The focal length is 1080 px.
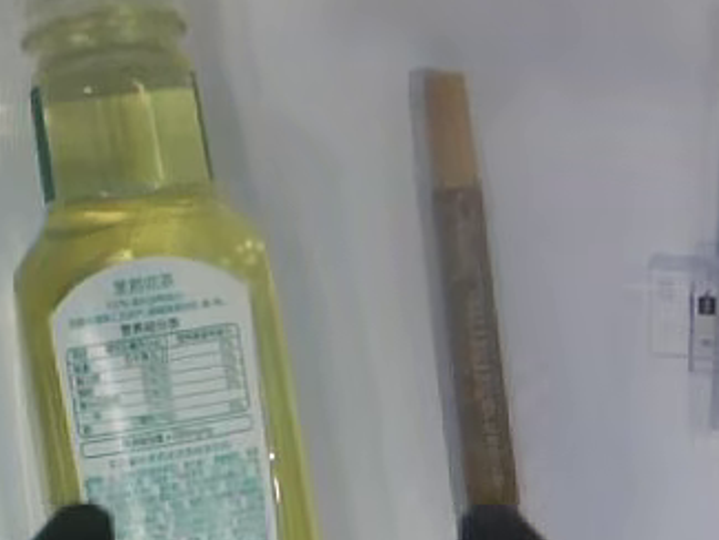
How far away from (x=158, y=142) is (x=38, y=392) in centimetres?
6.2

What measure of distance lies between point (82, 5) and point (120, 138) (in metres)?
0.03

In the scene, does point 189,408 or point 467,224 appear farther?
point 467,224

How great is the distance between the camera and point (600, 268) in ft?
1.04

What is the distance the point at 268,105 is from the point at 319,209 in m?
0.03

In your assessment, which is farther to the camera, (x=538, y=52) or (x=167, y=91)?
(x=538, y=52)

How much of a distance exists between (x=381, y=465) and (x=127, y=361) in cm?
9.8

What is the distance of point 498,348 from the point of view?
11.70 inches

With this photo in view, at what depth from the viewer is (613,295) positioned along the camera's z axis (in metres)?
0.32

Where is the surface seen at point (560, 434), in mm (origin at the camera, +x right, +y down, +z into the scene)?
(56, 46, 311)

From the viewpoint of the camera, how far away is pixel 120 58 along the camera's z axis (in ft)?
0.81

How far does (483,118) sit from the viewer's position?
31.1 cm

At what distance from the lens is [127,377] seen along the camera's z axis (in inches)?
8.91

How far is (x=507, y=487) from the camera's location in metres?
0.30

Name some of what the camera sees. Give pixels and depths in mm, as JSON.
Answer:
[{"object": "bottle", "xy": [162, 439], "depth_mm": 227}]

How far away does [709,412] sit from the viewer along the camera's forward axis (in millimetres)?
321

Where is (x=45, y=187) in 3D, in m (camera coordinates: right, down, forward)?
(-0.073, -0.019, 0.250)

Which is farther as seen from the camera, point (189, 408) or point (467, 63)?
point (467, 63)
